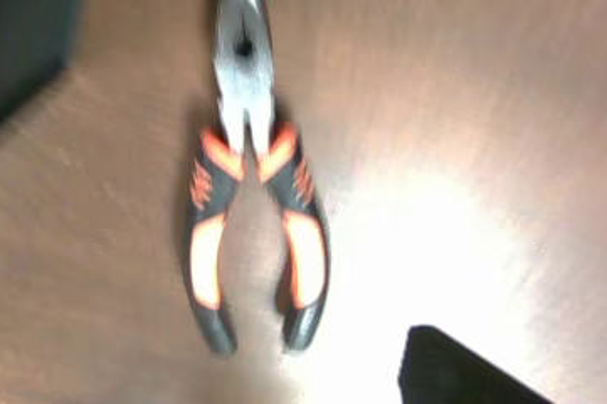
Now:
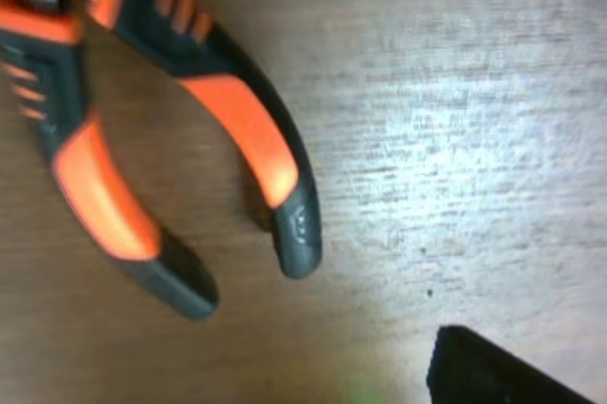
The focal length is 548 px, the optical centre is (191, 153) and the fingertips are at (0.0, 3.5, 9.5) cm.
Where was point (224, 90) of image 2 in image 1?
[304, 228]
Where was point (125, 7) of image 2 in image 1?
[275, 175]
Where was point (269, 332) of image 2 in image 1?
[248, 387]
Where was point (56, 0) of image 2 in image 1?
[242, 152]
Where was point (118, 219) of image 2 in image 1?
[208, 280]
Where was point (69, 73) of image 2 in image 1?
[227, 189]
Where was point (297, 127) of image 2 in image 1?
[331, 266]
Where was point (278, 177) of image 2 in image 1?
[309, 291]
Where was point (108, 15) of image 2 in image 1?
[265, 176]
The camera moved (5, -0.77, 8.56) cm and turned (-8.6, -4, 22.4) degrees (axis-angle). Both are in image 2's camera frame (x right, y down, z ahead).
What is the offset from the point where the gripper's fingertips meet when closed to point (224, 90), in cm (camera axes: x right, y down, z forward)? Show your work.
In image 1: (304, 228)
Lens distortion: small
With the camera's turn undone = (304, 228) rotated by (8.6, 4, -22.4) degrees = (348, 91)
Disparity in x = 348 - 224 = 124 px
Pixels from centre = 348 - 191 = 157 px
Depth = (focal length * move right - pixels from centre * move ahead) / disparity = (548 * 5 - 157 * 8.56) / 124 = (2740 - 1343.92) / 124 = 1396.08 / 124 = 11.3 cm
Right of the camera = (x - centre x) * depth / focal length = (224 - 191) * 11.3 / 548 = 0.7 cm
Down from the camera = (y - centre y) * depth / focal length = (90 - 153) * 11.3 / 548 = -1.3 cm
Offset = (right, down, depth) - fingertips = (0.7, -1.3, 11.3) - (0.0, 3.5, 9.5) = (0.7, -4.8, 1.8) cm
Would closing now pinch that exact spot? no
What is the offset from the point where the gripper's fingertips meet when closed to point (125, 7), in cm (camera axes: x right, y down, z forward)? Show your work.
In image 1: (275, 175)
Lens distortion: small
With the camera's turn undone = (275, 175) rotated by (8.6, 4, -22.4) degrees = (301, 52)
Disparity in x = 301 - 125 = 176 px
Pixels from centre = 301 - 191 = 110 px
Depth = (focal length * move right - pixels from centre * move ahead) / disparity = (548 * 5 - 110 * 8.56) / 176 = (2740 - 941.6) / 176 = 1798.4 / 176 = 10.2 cm
Right of the camera = (x - centre x) * depth / focal length = (125 - 191) * 10.2 / 548 = -1.2 cm
Down from the camera = (y - centre y) * depth / focal length = (7 - 153) * 10.2 / 548 = -2.7 cm
Offset = (right, down, depth) - fingertips = (-1.2, -2.7, 10.2) - (0.0, 3.5, 9.5) = (-1.2, -6.2, 0.7) cm
Would closing now pinch that exact spot? no
